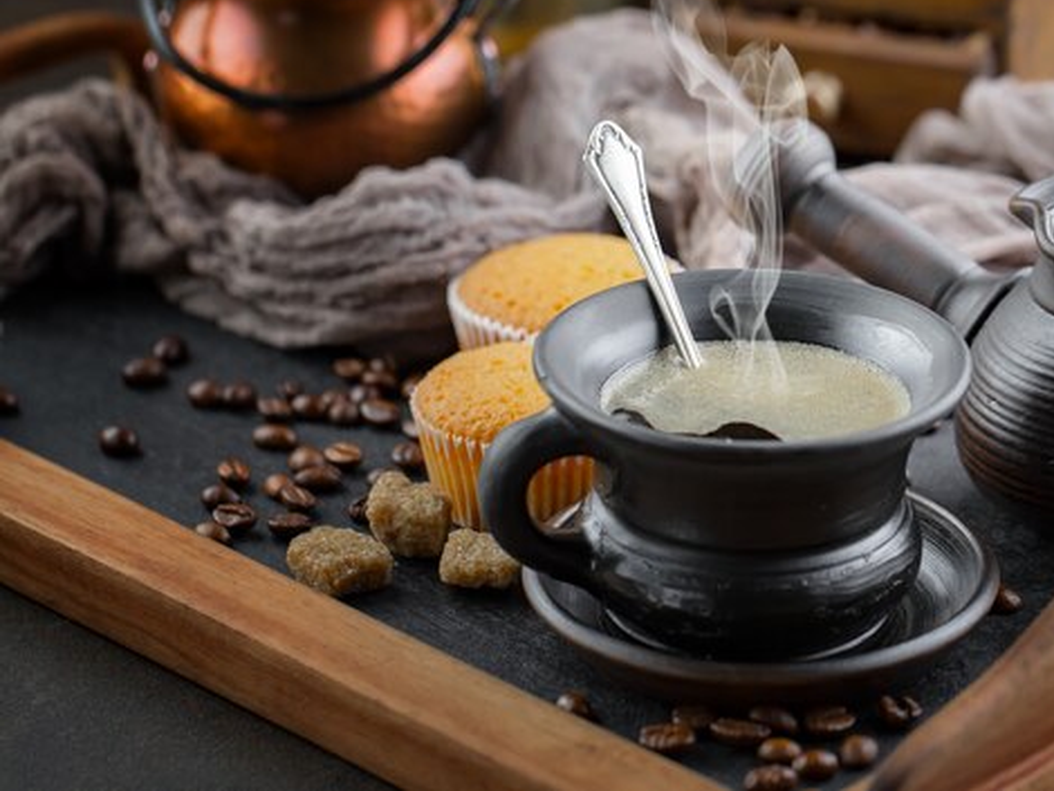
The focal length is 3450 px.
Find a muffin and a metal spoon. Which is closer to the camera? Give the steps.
Muffin: at (534, 285), depth ≈ 99.3 cm
Metal spoon: at (638, 225), depth ≈ 86.5 cm
Compare the depths: 86.5 < 99.3
Answer: metal spoon
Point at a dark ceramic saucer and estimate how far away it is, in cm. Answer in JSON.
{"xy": [797, 682], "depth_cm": 81.4}
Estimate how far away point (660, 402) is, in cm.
83.7
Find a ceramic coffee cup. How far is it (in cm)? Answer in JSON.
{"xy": [727, 496], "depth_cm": 80.6}
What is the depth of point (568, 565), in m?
0.834
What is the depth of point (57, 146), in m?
1.097
